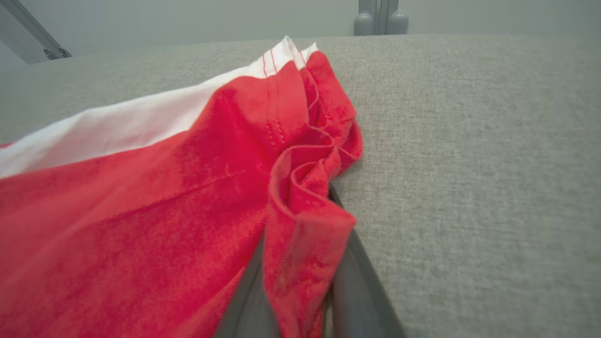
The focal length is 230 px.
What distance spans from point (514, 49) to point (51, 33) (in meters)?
1.15

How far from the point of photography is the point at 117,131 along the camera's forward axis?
5.11 inches

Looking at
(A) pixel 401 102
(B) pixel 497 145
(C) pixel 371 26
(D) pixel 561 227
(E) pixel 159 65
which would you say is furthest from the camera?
(C) pixel 371 26

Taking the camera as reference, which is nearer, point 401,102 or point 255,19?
point 401,102

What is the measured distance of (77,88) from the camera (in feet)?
0.60

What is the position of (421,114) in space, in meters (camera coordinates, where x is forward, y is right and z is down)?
(0.109, 0.057, -0.026)

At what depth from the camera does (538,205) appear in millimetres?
77

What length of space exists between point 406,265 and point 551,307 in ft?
0.13

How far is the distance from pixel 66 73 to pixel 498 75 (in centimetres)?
33.7

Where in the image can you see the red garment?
(141, 211)

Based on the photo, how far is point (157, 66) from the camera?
0.18 meters

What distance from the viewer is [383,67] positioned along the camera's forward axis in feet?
0.44

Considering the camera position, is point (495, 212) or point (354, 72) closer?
point (495, 212)

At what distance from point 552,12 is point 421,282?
2.012 ft

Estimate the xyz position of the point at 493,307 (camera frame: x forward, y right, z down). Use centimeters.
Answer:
(6.4, 5.5, 4.0)

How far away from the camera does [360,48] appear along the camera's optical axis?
15.2cm

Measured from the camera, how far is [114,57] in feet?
0.68

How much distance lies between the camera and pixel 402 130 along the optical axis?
10.4 centimetres
